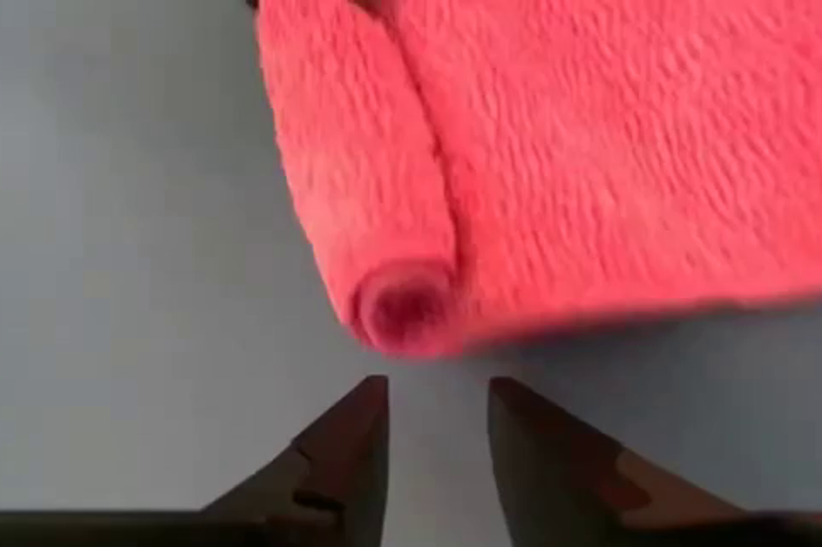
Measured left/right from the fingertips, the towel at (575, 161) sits 3.2 cm right.
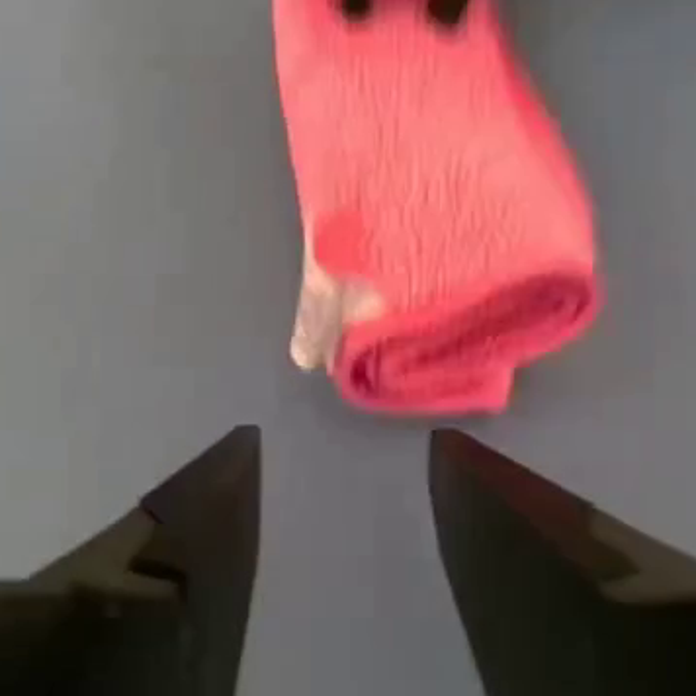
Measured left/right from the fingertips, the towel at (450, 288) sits 2.7 cm right.
